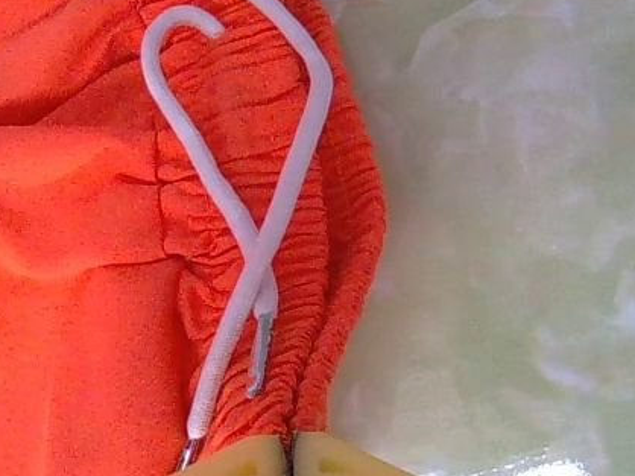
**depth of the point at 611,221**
The depth is 0.163 metres.

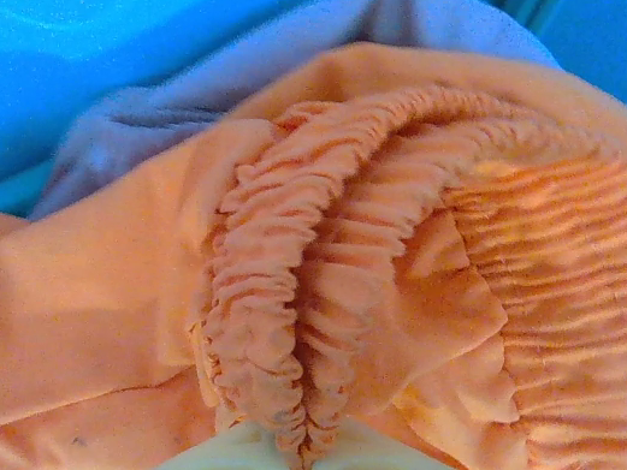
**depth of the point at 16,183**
The depth is 0.189 metres.

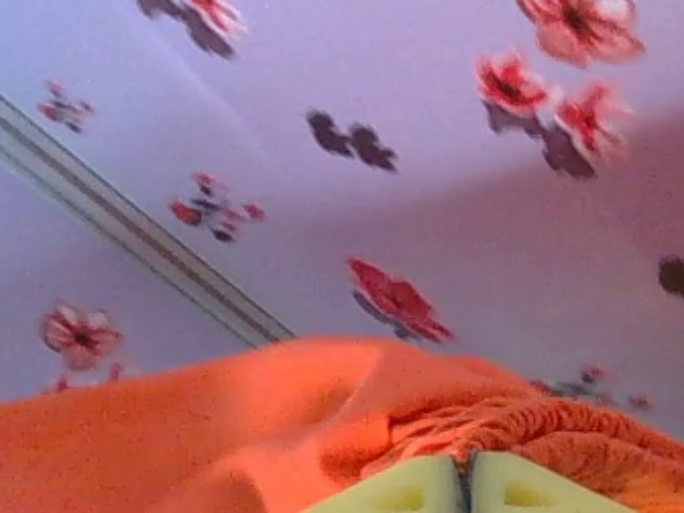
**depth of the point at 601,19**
The depth is 0.355 metres.

